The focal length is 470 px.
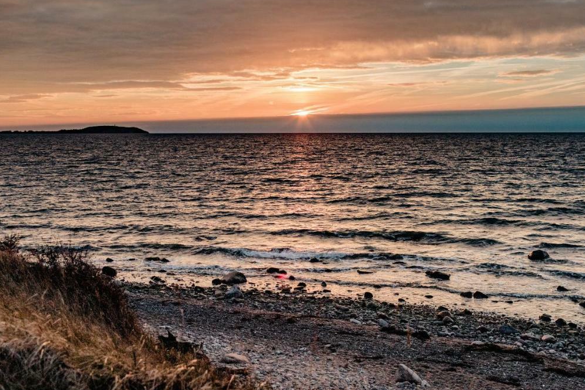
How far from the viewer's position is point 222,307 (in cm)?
1388

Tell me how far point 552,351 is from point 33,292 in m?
11.4

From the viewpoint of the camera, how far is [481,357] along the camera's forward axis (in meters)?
10.7

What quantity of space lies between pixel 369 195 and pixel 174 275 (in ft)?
80.8

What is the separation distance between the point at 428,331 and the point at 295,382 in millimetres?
5073

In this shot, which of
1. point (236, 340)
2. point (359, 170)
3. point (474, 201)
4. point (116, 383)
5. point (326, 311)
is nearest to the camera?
point (116, 383)

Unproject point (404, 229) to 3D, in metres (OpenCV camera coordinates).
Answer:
(6.21, 1.89, 26.14)

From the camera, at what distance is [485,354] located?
1087cm

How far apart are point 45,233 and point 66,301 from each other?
18457mm

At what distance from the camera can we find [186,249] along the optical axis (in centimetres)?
2199

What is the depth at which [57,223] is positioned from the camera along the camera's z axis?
27742 millimetres

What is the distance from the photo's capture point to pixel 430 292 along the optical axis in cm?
1599

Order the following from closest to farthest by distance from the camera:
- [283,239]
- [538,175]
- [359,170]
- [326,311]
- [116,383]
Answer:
[116,383], [326,311], [283,239], [538,175], [359,170]

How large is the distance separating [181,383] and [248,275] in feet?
42.0

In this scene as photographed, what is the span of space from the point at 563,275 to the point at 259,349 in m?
13.0

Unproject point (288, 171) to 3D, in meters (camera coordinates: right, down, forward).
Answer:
(-0.61, -3.31, 66.21)

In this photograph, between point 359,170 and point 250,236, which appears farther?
point 359,170

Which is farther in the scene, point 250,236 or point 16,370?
point 250,236

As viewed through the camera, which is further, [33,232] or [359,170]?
[359,170]

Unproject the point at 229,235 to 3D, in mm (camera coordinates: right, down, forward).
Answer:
(-3324, 2104, 24820)

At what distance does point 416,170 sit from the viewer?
63.3m

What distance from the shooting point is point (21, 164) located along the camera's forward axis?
242ft

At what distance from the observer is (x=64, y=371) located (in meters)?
5.09
